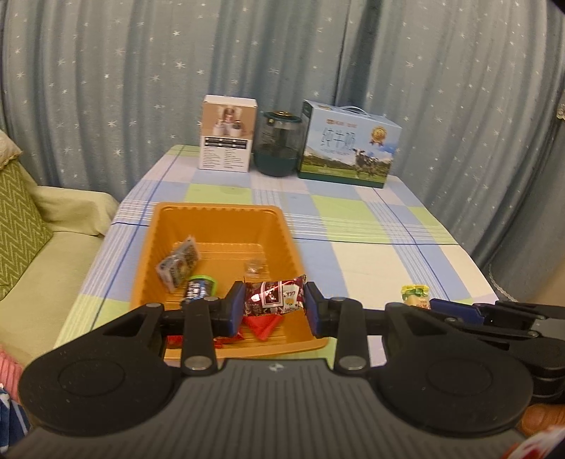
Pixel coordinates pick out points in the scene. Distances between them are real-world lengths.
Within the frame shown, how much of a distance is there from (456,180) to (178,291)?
1.297 m

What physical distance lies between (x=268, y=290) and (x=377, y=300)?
0.323 metres

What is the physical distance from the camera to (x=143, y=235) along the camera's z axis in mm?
435

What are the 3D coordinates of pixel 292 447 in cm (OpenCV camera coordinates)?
(0.3, 4.1, 3.5)

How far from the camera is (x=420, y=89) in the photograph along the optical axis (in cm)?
77.3

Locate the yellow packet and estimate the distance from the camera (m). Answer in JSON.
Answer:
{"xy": [415, 296], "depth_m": 0.208}

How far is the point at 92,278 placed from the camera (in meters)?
0.332

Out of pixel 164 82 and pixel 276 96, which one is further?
pixel 276 96

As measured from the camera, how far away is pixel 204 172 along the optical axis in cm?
66.8

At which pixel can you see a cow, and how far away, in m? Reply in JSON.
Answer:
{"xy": [367, 164], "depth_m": 0.723}

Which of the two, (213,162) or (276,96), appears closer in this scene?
(213,162)

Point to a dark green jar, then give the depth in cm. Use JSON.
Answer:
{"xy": [279, 143], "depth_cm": 66.7}

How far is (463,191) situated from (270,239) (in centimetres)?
116.9

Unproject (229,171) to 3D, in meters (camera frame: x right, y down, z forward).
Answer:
(-0.126, -0.142, 0.694)

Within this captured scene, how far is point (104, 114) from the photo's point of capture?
0.736 m

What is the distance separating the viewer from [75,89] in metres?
0.689

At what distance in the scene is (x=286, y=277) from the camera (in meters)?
0.366

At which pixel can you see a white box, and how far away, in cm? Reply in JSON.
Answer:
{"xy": [228, 134], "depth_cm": 63.8}

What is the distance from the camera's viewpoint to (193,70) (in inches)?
28.20

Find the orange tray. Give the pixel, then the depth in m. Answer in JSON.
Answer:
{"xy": [219, 215], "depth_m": 0.436}

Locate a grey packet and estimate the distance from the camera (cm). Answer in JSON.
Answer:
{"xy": [178, 263], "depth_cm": 34.7}

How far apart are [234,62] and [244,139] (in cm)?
30.4

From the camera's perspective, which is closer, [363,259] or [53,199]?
[363,259]
